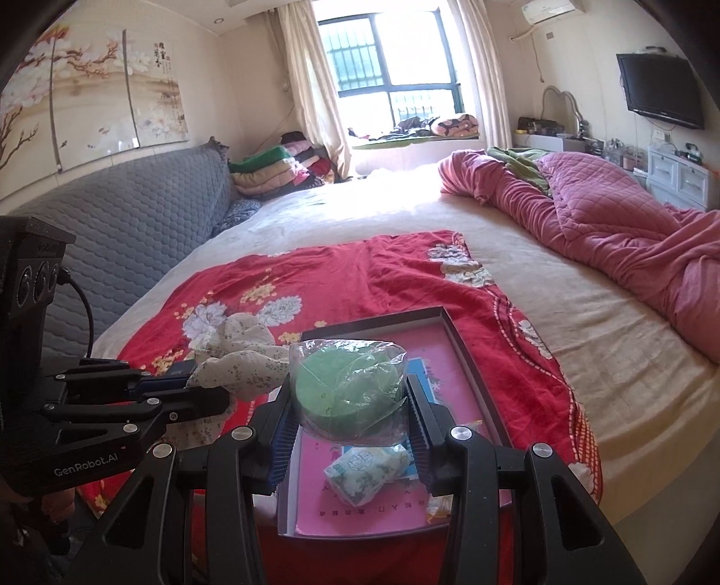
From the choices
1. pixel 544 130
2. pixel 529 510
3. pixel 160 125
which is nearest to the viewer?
pixel 529 510

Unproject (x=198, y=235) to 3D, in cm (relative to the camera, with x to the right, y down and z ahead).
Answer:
(-84.7, -39.7, 130.4)

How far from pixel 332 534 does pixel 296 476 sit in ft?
0.265

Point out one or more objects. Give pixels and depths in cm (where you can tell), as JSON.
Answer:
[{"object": "clear plastic bag", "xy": [349, 387]}, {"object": "shallow dark-rimmed box", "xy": [464, 351], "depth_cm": 33.9}, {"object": "small tissue packet", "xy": [367, 468], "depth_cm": 22.9}]

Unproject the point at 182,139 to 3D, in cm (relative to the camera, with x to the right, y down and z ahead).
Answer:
(-124.7, -121.7, 144.4)

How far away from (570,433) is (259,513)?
1.066ft

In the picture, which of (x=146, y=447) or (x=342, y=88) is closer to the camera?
(x=146, y=447)

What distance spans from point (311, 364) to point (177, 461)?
61mm

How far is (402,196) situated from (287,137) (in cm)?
198.4

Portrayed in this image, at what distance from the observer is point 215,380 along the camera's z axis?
5.25 inches

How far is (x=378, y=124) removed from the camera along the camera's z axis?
300.3 centimetres

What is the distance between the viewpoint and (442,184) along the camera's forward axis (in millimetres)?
1086

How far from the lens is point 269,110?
2.276 meters

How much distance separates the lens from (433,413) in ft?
0.288

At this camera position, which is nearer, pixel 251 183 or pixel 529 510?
pixel 529 510

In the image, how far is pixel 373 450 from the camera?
245mm

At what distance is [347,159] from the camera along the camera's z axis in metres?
2.418

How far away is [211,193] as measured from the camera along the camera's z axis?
4.825 feet
